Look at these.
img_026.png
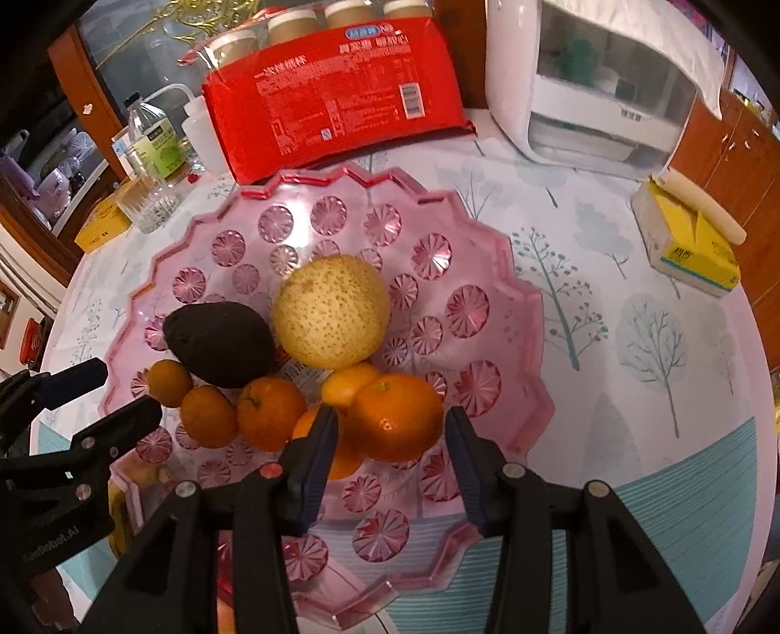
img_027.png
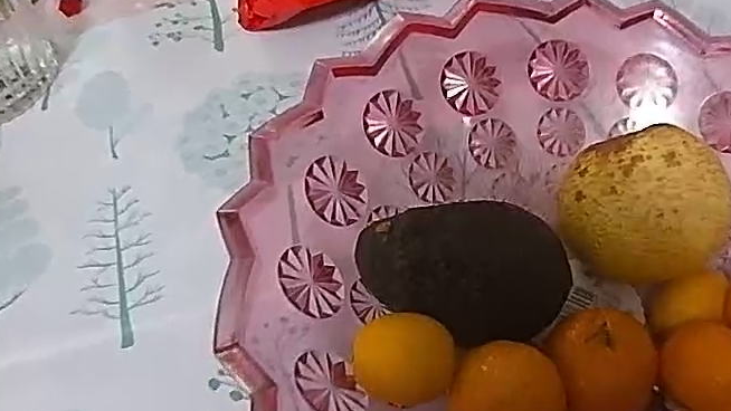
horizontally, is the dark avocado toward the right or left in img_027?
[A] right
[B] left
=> A
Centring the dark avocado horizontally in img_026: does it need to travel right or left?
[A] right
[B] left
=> A
